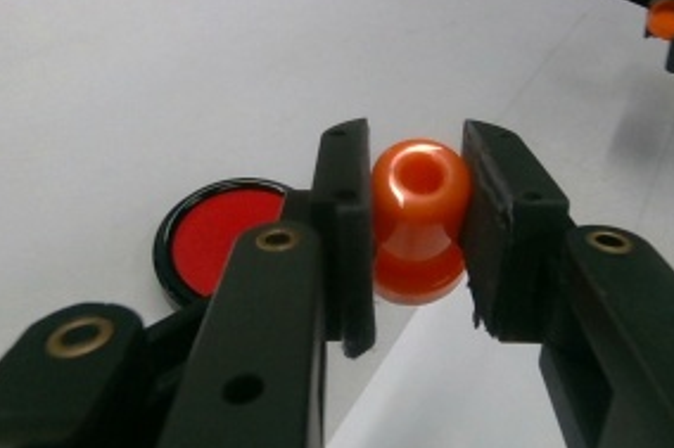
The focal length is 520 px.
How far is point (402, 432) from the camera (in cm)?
17.5
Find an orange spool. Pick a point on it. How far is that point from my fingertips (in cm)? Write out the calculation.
Where the fingertips would meet: at (402, 191), depth ≈ 10.8 cm
Orange spool: at (418, 171), depth ≈ 10.2 cm
Ahead = object depth - fingertip depth = 10.2 - 10.8 = -0.6 cm
Right of the fingertips ≈ 0.3 cm
Down from the fingertips ≈ -0.4 cm
Total distance = sqrt(ahead^2 + right^2 + down^2) = sqrt((-0.6)^2 + 0.3^2 + (-0.4)^2) = 0.8 cm
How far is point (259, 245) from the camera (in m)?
0.074
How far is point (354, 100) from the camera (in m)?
0.287
